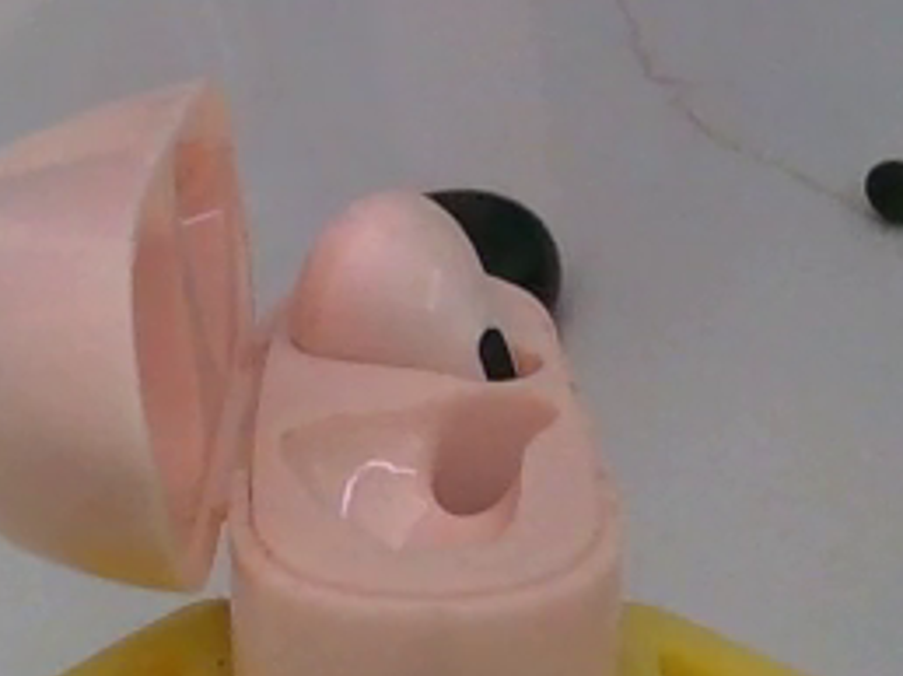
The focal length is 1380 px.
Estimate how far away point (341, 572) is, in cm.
6.5
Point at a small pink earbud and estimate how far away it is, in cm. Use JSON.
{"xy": [393, 292], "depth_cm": 8.7}
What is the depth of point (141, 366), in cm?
7.2
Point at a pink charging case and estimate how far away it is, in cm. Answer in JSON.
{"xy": [418, 509], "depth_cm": 7.5}
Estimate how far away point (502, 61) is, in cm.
39.6
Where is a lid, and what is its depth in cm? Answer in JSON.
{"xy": [75, 281], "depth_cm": 6.7}
